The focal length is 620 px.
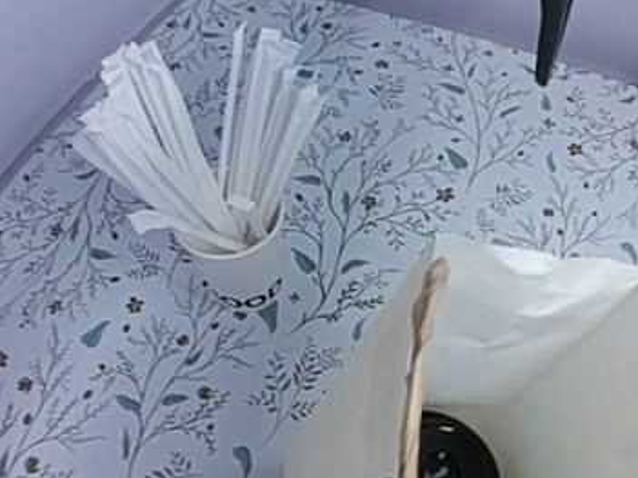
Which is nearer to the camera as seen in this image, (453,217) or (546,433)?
(546,433)

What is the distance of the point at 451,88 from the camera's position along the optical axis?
0.69 meters

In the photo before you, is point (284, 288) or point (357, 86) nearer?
point (284, 288)

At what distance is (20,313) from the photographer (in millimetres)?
548

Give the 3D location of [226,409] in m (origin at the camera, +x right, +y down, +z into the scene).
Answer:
(-0.077, 0.138, 0.490)

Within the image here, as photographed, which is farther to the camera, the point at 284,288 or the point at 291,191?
the point at 291,191

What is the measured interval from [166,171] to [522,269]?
272mm

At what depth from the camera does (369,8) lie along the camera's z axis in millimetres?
850

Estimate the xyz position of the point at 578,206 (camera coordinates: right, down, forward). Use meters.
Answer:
(0.259, -0.031, 0.582)

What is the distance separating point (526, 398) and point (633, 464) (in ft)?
0.29

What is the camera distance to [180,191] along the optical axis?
17.24 inches

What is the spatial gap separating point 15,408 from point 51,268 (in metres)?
0.14

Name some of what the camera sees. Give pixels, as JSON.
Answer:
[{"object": "handle", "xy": [417, 366]}]

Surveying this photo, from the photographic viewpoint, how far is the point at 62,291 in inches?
22.11

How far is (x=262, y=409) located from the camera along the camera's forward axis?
48.8cm

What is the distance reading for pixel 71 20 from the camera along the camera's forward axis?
68.1 centimetres

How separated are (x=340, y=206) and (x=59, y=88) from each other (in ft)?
1.28

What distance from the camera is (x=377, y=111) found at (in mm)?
672
